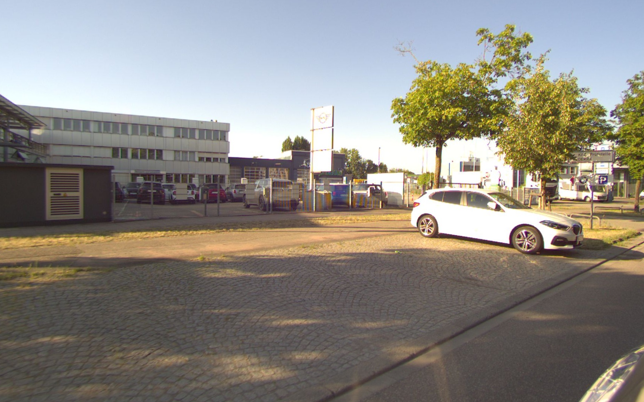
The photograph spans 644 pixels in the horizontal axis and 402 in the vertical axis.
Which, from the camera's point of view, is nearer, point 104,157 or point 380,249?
point 380,249

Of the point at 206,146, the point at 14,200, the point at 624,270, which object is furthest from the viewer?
the point at 206,146

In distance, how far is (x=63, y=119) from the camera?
55.4m

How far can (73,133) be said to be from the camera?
52917 mm

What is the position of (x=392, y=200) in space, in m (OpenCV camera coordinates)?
(4.68, -0.03, 24.58)

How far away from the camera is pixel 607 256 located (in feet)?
28.6

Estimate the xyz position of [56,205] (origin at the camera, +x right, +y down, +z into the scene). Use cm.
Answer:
(-813, 14, 1120)

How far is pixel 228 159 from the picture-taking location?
6335 centimetres

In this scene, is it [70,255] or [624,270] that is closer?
[70,255]

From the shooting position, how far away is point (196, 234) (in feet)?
31.9

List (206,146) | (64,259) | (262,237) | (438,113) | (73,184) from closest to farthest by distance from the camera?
1. (64,259)
2. (262,237)
3. (73,184)
4. (438,113)
5. (206,146)

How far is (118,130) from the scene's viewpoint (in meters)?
55.8

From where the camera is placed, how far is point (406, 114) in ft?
64.0

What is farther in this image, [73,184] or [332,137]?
[332,137]

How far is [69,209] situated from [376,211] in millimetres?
12895

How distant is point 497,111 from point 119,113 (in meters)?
55.1

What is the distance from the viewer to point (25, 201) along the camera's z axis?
10.6 m

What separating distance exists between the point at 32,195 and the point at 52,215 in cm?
77

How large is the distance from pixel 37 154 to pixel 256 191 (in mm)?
41544

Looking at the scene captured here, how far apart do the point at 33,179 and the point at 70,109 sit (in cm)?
5178

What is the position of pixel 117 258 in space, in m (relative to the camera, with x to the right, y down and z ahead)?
(-3.66, 1.00, 6.61)

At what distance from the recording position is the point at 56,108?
2042 inches

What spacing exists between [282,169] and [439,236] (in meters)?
65.8
